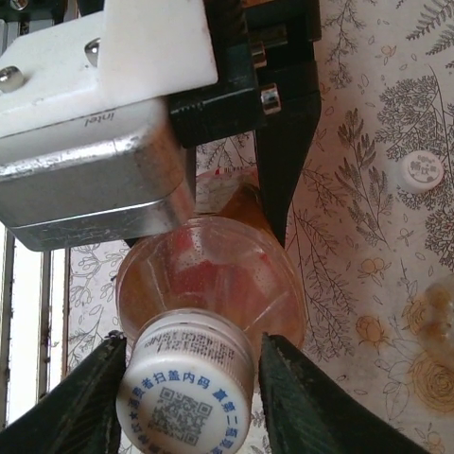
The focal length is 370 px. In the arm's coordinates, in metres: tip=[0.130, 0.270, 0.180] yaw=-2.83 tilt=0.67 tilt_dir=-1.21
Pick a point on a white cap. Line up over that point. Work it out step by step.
White cap: pixel (184, 397)
Going straight down, the gripper lands at: (192, 353)
Error right in the picture ≈ -0.001 m
Error up in the picture ≈ -0.006 m
Picture right, in the arm's axes = (cos(yaw), sin(yaw)) = (cos(-2.83), sin(-2.83)) = (-0.952, -0.307)
Picture up, in the arm's axes = (-sin(yaw), cos(yaw)) = (0.307, -0.952)
Move = error right * picture right + error up * picture up = -0.001 * (-0.952, -0.307) + (-0.006) * (0.307, -0.952) = (-0.001, 0.006) m
New position = tip + move = (0.130, 0.270) + (-0.001, 0.006) = (0.129, 0.276) m
Length of the move = sqrt((-0.001)^2 + 0.006^2) = 0.006 m
Lined up to begin with (within 0.02 m)? 0.006 < 0.02, so yes
